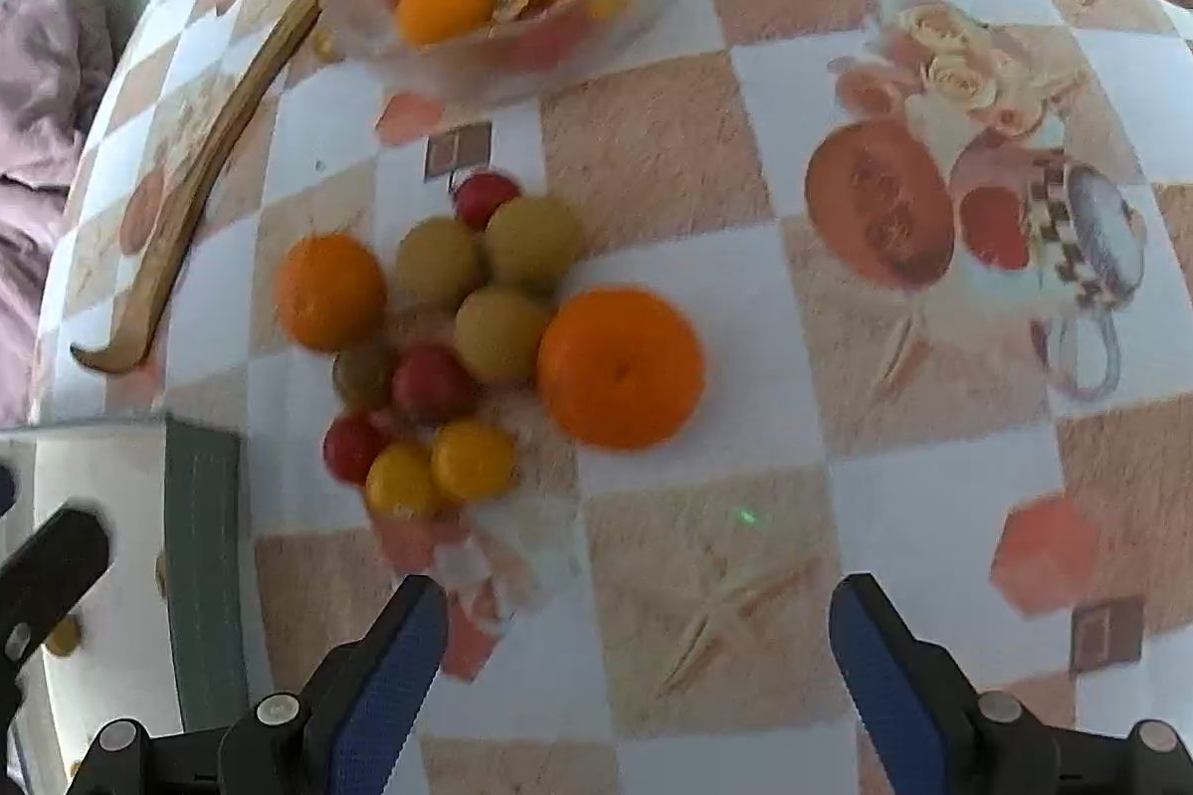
Would a robot that believes the smaller orange at (329, 289) is further right than the bigger orange at (620, 366) in this view be mistaken?
[A] no
[B] yes
Answer: B
To grab the smaller orange at (329, 289) from the side while staying clear of the bigger orange at (620, 366), approach from its left or right side, camera's view?
[A] right
[B] left
Answer: B
